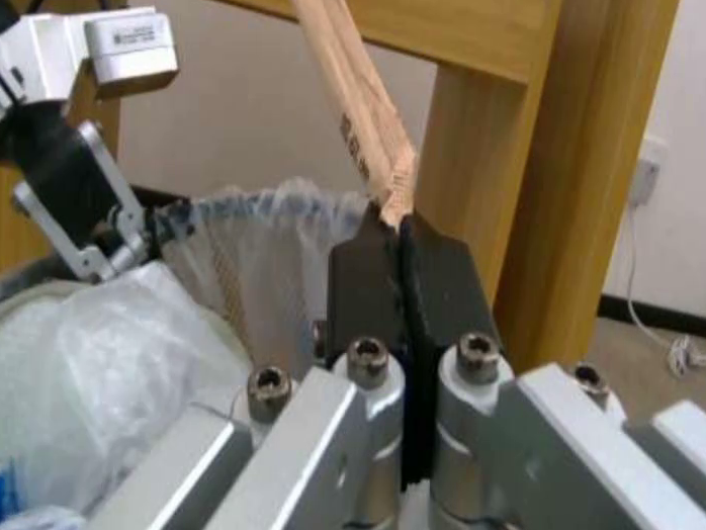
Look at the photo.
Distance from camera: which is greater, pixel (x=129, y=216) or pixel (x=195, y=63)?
pixel (x=195, y=63)

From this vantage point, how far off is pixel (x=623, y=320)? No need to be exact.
around 136 cm

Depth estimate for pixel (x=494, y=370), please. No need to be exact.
around 9 cm

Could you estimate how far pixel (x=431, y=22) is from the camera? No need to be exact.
around 52 cm

